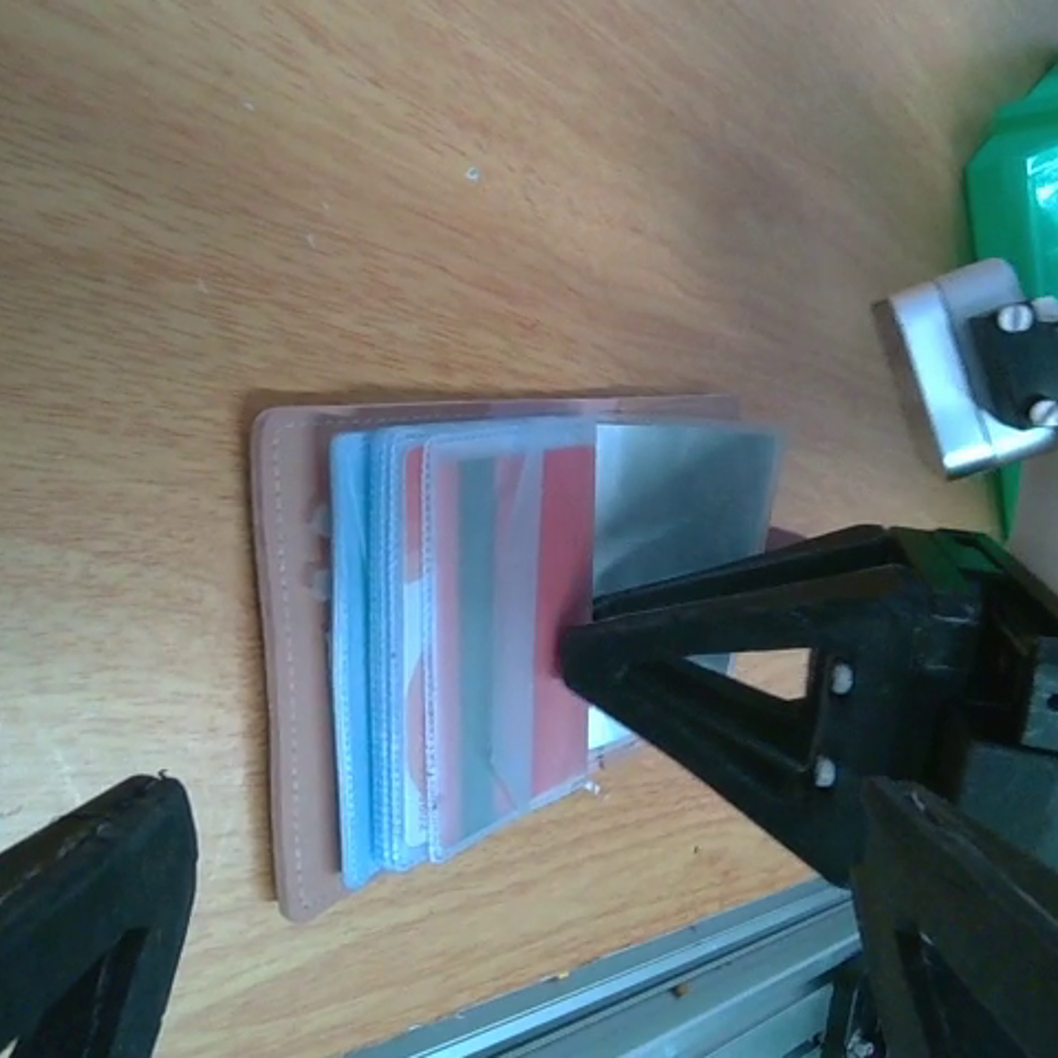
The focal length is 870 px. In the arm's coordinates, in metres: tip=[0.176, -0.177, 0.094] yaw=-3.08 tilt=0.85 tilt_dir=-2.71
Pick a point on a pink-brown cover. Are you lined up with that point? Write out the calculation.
Pink-brown cover: at (287, 664)
Where the gripper would land if lowered straight down: (176, 649)
Gap right in the picture ≈ 0.020 m
Gap up in the picture ≈ -0.006 m
Picture right, in the arm's axes = (cos(yaw), sin(yaw)) = (cos(-3.08), sin(-3.08)) = (-0.998, -0.062)
Picture up, in the arm's axes = (-sin(yaw), cos(yaw)) = (0.062, -0.998)
Move = gap right * picture right + gap up * picture up = 0.020 * (-0.998, -0.062) + (-0.006) * (0.062, -0.998) = (-0.020, 0.005) m
New position = tip + move = (0.176, -0.177) + (-0.020, 0.005) = (0.156, -0.172) m
Length of the move = sqrt((-0.020)^2 + 0.005^2) = 0.021 m
Lined up (within 0.02 m)? 0.021 >= 0.02, so no
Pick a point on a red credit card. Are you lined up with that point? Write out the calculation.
Red credit card: at (560, 541)
Where the gripper would land if lowered straight down: (176, 649)
Gap right in the picture ≈ 0.086 m
Gap up in the picture ≈ 0.011 m
Picture right, in the arm's axes = (cos(yaw), sin(yaw)) = (cos(-3.08), sin(-3.08)) = (-0.998, -0.062)
Picture up, in the arm's axes = (-sin(yaw), cos(yaw)) = (0.062, -0.998)
Move = gap right * picture right + gap up * picture up = 0.086 * (-0.998, -0.062) + 0.011 * (0.062, -0.998) = (-0.085, -0.016) m
New position = tip + move = (0.176, -0.177) + (-0.085, -0.016) = (0.091, -0.193) m
Length of the move = sqrt((-0.085)^2 + (-0.016)^2) = 0.086 m
Lined up (within 0.02 m)? 0.086 >= 0.02, so no
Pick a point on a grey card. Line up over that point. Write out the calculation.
Grey card: at (693, 499)
Where the gripper would land if lowered straight down: (176, 649)
Gap right in the picture ≈ 0.137 m
Gap up in the picture ≈ 0.016 m
Picture right, in the arm's axes = (cos(yaw), sin(yaw)) = (cos(-3.08), sin(-3.08)) = (-0.998, -0.062)
Picture up, in the arm's axes = (-sin(yaw), cos(yaw)) = (0.062, -0.998)
Move = gap right * picture right + gap up * picture up = 0.137 * (-0.998, -0.062) + 0.016 * (0.062, -0.998) = (-0.136, -0.024) m
New position = tip + move = (0.176, -0.177) + (-0.136, -0.024) = (0.040, -0.201) m
Length of the move = sqrt((-0.136)^2 + (-0.024)^2) = 0.138 m
Already lined up (within 0.02 m)? 0.138 >= 0.02, so no
